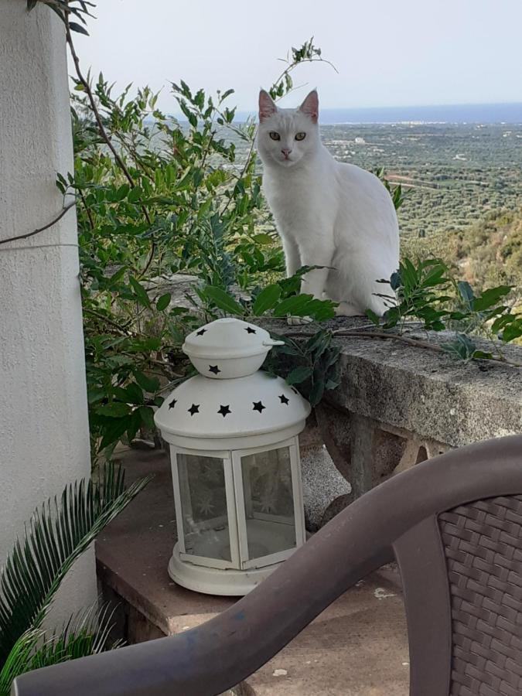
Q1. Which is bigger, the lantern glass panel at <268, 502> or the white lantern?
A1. The white lantern.

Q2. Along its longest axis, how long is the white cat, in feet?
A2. 1.4 feet.

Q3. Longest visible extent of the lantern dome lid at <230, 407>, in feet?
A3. 0.7 feet.

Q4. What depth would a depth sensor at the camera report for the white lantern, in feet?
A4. 5.7 feet.

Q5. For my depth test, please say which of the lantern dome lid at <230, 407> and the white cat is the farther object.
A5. The white cat.

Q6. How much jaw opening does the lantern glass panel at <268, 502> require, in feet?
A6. 0.2 feet.

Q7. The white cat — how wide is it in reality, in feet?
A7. 0.6 feet.

